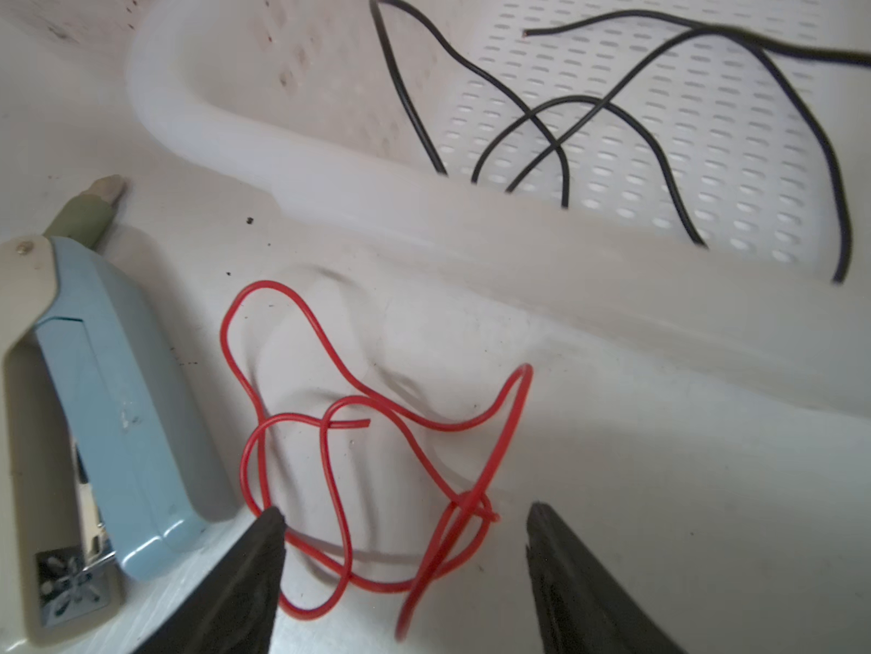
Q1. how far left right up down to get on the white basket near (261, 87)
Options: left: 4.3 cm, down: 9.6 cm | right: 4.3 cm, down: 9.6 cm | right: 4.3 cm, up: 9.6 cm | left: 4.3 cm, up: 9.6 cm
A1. left: 4.3 cm, up: 9.6 cm

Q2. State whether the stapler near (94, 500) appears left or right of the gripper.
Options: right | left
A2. left

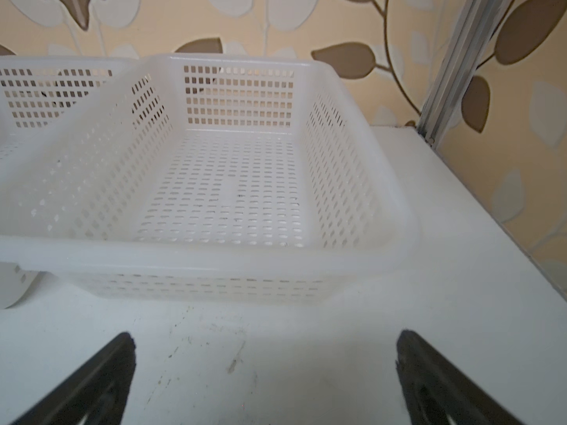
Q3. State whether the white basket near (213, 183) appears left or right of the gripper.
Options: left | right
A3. left

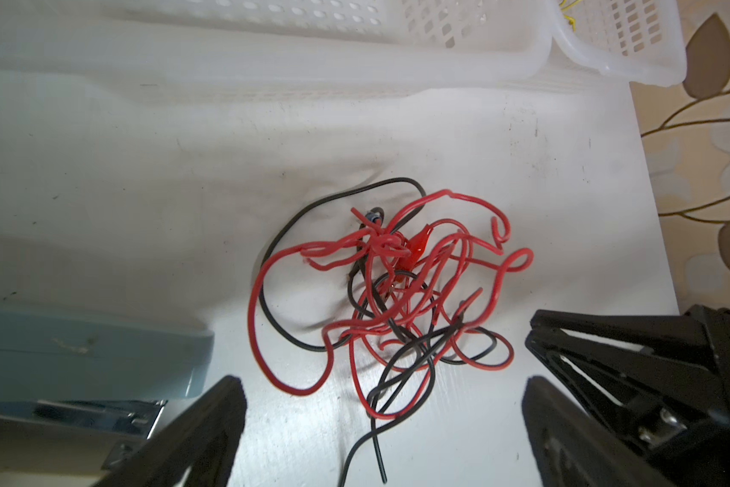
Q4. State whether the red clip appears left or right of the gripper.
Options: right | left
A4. right

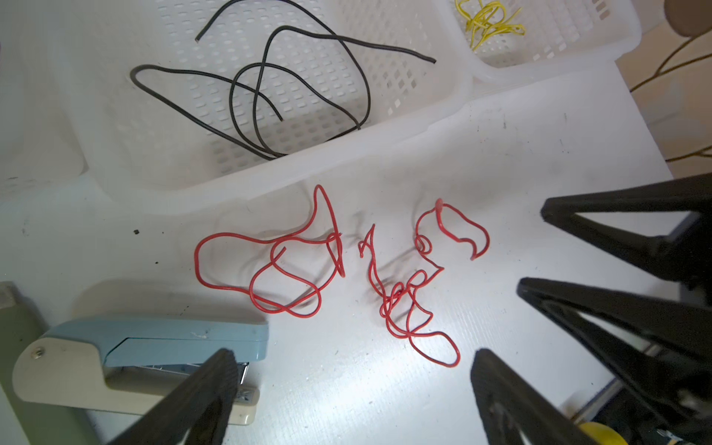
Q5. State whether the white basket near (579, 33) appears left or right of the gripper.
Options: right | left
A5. right

